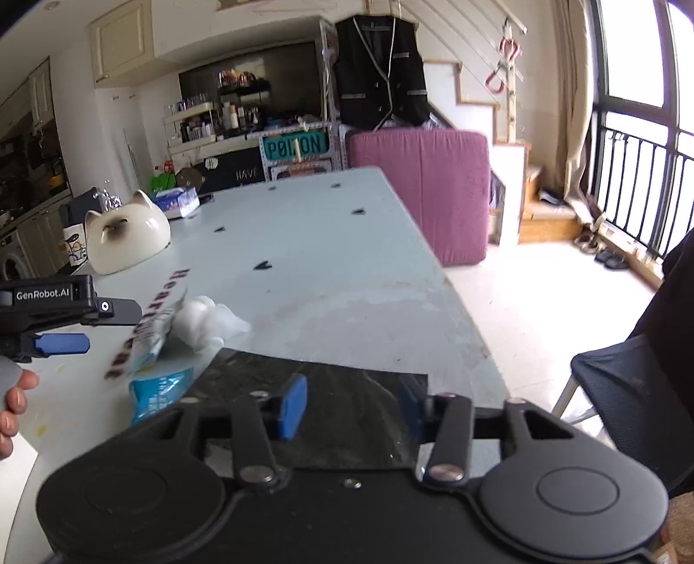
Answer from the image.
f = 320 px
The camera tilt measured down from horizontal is 31 deg.
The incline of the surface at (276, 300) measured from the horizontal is 0 deg.
